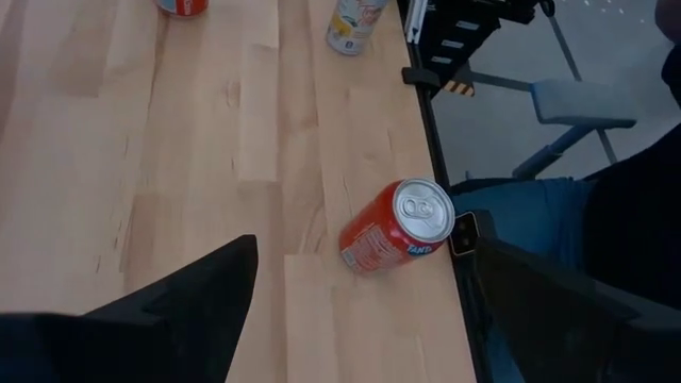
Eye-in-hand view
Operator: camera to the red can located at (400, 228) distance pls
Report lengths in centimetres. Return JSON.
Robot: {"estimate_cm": 26.0}
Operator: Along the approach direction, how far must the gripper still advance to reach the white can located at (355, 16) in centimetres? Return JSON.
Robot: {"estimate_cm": 37.2}
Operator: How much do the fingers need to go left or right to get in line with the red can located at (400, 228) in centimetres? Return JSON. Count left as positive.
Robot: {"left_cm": -3.3}
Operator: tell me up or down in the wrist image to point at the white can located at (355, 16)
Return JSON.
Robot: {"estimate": "up"}
